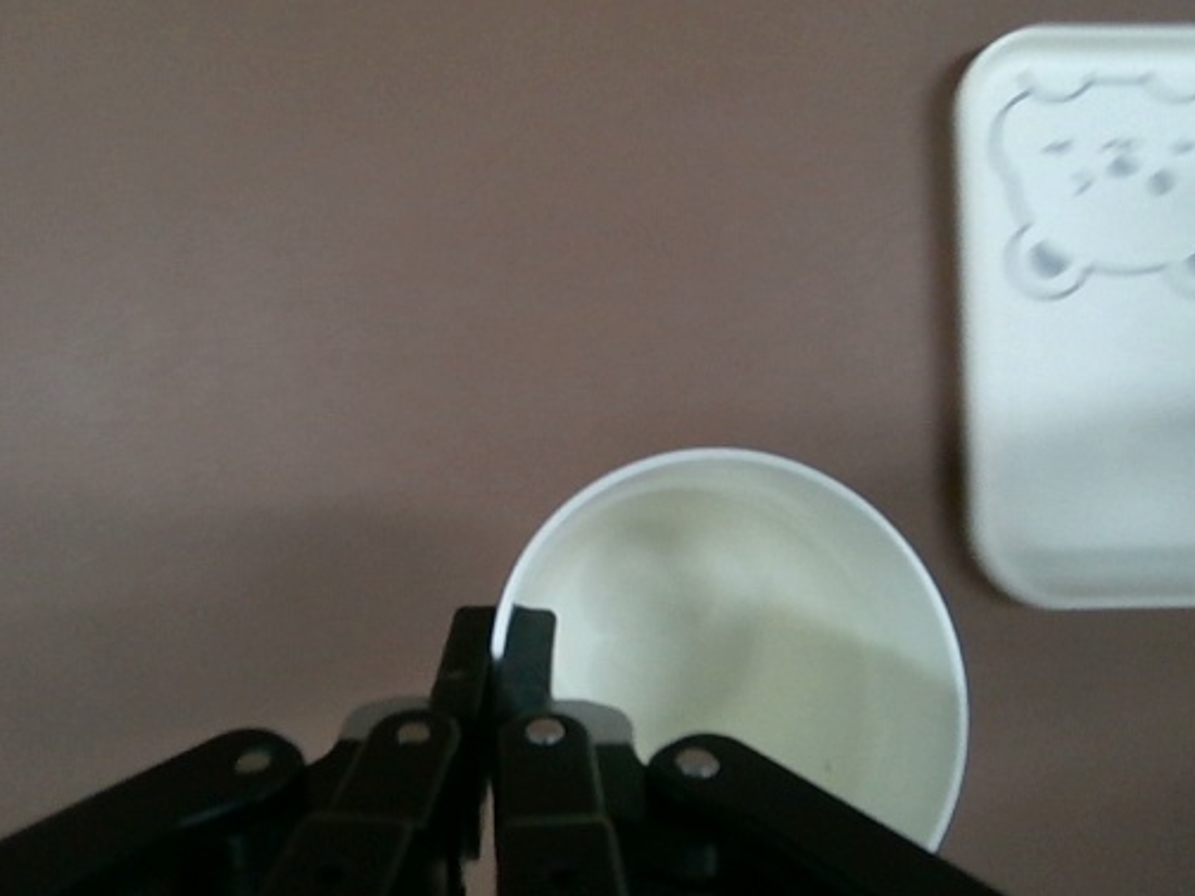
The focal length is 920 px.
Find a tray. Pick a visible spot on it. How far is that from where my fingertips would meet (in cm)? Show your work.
Where the fingertips would meet: pixel (500, 696), depth ≈ 16.4 cm
Tray: pixel (1146, 483), depth ≈ 35.1 cm
Forward = object depth − fingertip depth = 35.1 − 16.4 = 18.7 cm
Right of the fingertips ≈ 23.6 cm
Down from the fingertips ≈ -1.0 cm
Straight-line distance = √(forward² + right² + down²) = √(18.7² + 23.6² + (-1.0)²) = 30.1 cm
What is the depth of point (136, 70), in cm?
36.2
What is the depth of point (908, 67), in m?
0.365
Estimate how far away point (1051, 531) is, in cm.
35.0
